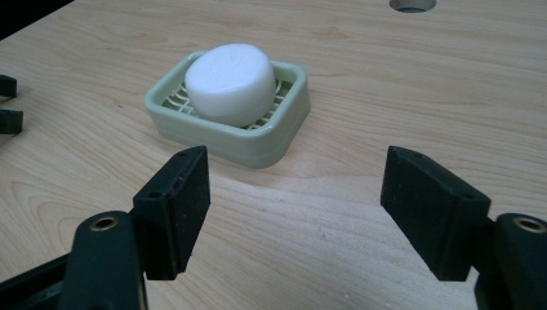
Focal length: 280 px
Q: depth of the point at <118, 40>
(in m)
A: 0.37m
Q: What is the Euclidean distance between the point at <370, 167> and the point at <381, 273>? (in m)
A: 0.07m
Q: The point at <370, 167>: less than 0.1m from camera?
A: No
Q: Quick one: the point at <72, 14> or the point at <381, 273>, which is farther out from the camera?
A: The point at <72, 14>
